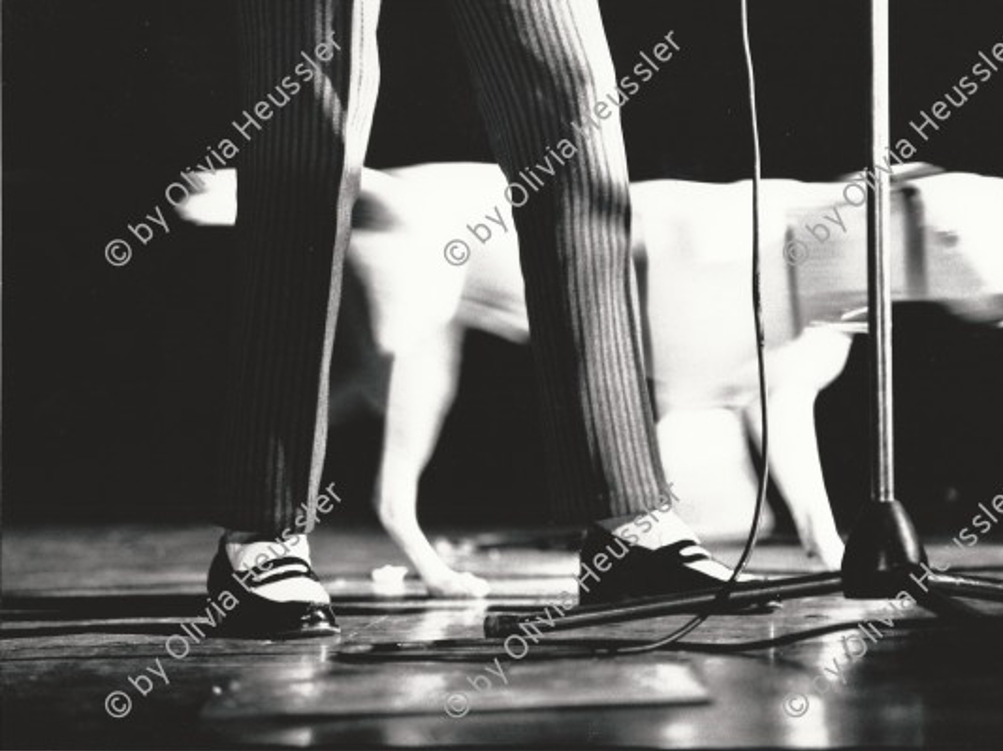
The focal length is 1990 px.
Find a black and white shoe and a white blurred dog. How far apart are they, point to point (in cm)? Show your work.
Black and white shoe: at (644, 569), depth ≈ 251.2 cm
White blurred dog: at (676, 315), depth ≈ 314.6 cm
Difference in the image plane ≈ 34.9 cm
Depth difference = 314.6 - 251.2 = 63.4 cm
Straight-line distance = √(difference in the image plane² + depth difference²) = √(34.9² + 63.4²) = 72.4 cm
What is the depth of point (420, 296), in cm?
301.6
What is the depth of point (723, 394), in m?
3.111
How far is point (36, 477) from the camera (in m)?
3.507
